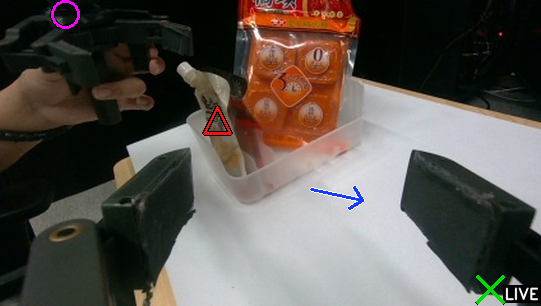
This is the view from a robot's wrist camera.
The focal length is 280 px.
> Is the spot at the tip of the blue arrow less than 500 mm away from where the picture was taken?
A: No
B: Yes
B
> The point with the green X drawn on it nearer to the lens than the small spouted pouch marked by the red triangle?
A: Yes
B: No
A
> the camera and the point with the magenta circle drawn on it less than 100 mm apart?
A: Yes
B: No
B
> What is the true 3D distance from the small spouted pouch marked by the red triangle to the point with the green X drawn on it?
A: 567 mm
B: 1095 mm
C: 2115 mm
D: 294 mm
D
